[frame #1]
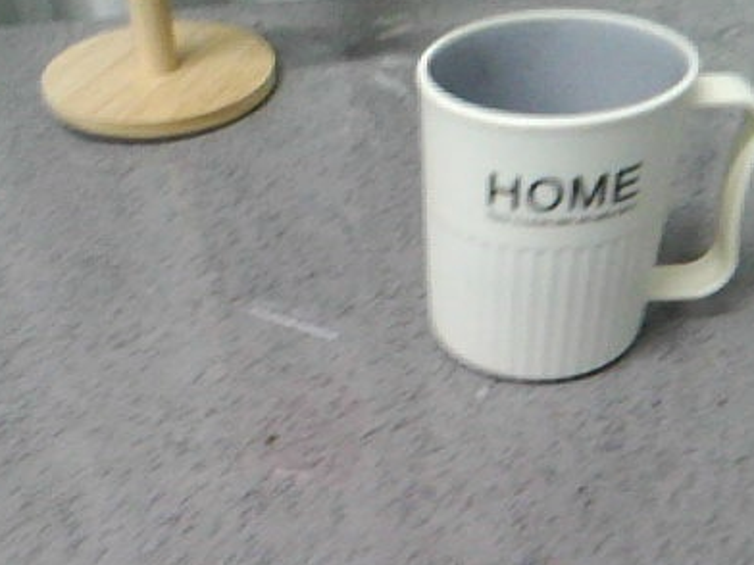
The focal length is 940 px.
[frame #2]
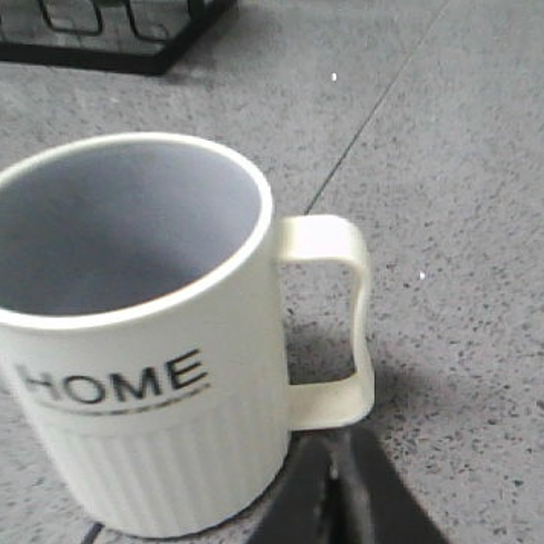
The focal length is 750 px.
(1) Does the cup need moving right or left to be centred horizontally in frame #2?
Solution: right
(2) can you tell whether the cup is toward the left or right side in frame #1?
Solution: right
